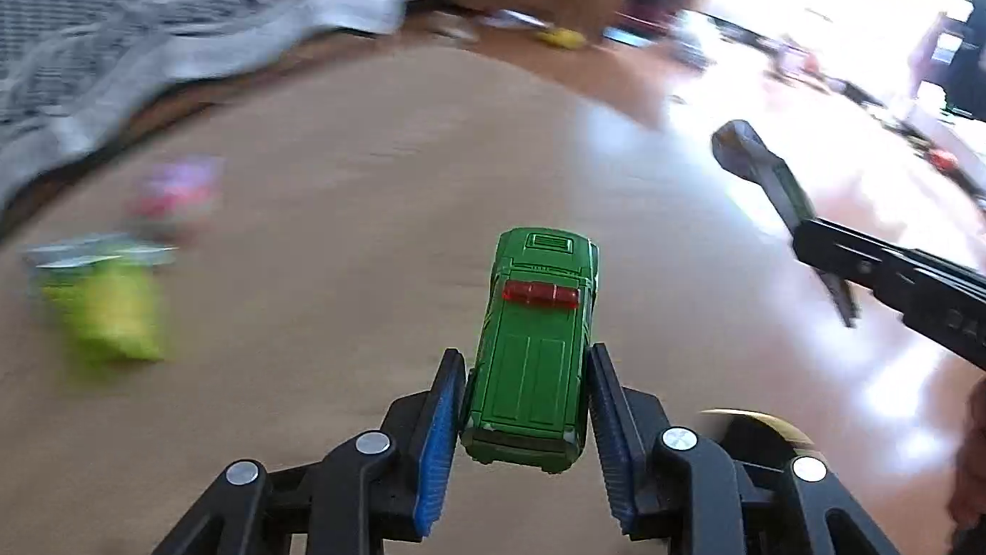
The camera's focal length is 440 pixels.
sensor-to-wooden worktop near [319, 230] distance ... 28.1 centimetres
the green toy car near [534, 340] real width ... 2.7 centimetres
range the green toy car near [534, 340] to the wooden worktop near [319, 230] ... 22.5 centimetres
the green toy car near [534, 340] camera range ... 11.1 centimetres
